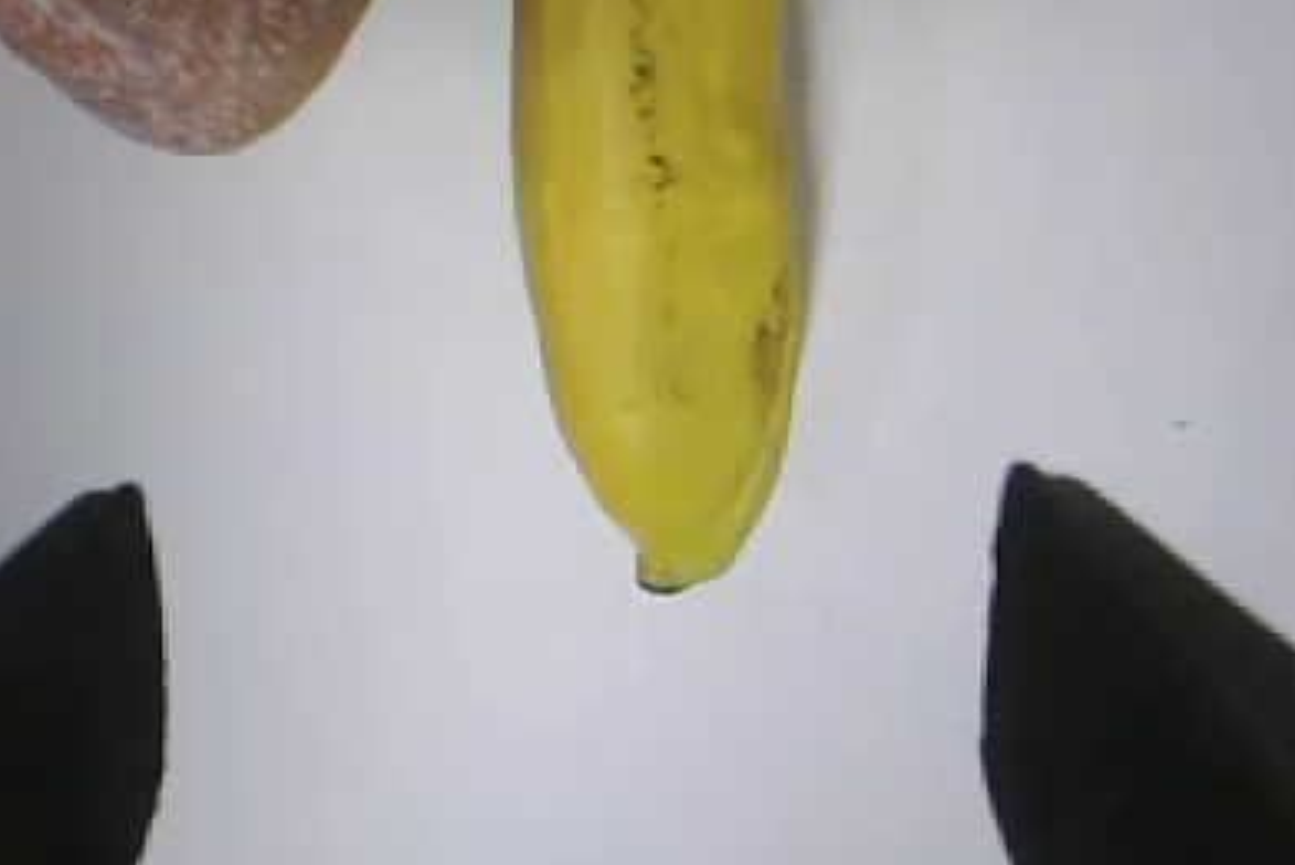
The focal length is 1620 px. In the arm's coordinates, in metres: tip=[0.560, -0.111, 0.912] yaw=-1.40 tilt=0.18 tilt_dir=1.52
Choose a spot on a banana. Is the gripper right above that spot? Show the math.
Banana: at (660, 84)
Going straight down, the gripper lands at: (674, 203)
Offset right in the image ~ -0.002 m
Offset up in the image ~ 0.014 m
Image right, in the arm's axes = (cos(yaw), sin(yaw)) = (cos(-1.40), sin(-1.40)) = (0.170, -0.985)
Image up, in the arm's axes = (-sin(yaw), cos(yaw)) = (0.985, 0.170)
Move = offset right * image right + offset up * image up = -0.002 * (0.170, -0.985) + 0.014 * (0.985, 0.170) = (0.013, 0.004) m
Goal = tip + move = (0.560, -0.111) + (0.013, 0.004) = (0.573, -0.107) m
Length of the move = sqrt(0.013**2 + 0.004**2) = 0.014 m
Lined up (within 0.02 m)? 0.014 < 0.02, so yes
